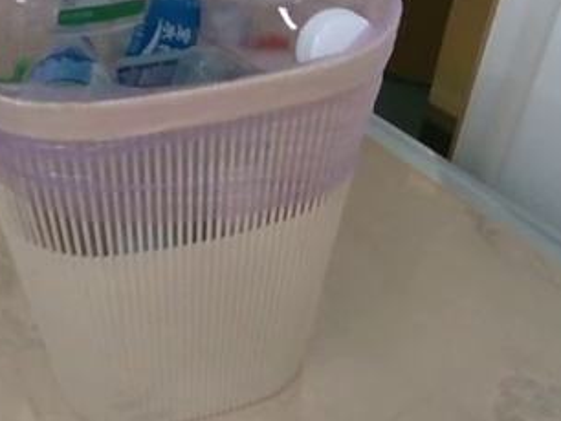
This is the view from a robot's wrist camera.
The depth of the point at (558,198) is 81.0 centimetres.
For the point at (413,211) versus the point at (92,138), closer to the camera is the point at (92,138).
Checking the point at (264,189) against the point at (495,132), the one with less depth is the point at (264,189).
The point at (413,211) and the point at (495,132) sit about 16.4 centimetres from each other.
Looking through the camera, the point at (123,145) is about 32.8 centimetres away.
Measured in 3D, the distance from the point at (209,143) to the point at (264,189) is 5.2 centimetres.
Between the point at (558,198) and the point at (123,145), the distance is 60.2 centimetres.
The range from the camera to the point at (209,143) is 34.7 centimetres.
